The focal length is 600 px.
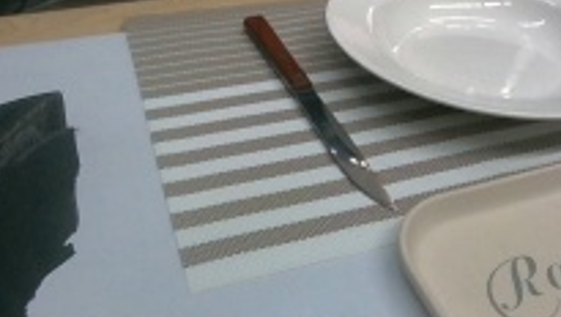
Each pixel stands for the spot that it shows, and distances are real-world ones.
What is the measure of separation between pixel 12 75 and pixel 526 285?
12.83 inches

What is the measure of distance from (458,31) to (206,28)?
184 mm

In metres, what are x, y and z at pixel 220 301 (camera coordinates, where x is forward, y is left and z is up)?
(0.251, 0.024, -0.058)

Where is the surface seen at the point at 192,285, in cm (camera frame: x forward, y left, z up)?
(25.7, 3.6, -5.3)

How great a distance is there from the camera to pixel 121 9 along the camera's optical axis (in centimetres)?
50.2

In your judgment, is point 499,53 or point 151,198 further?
point 499,53

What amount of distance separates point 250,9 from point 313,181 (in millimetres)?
219

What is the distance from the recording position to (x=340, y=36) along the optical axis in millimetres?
354

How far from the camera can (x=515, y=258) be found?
0.26m

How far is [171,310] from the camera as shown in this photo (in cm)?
24.8

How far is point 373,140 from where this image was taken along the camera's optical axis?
0.33 metres

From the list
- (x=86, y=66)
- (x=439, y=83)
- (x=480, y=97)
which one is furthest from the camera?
(x=86, y=66)

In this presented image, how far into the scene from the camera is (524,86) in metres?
0.36

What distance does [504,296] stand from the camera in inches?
9.74

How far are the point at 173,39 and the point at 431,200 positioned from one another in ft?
0.77

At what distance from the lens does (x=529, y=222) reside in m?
0.28

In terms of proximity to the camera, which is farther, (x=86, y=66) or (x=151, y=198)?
(x=86, y=66)

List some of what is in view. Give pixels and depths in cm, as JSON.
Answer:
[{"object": "knife", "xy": [316, 105], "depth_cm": 35.0}]
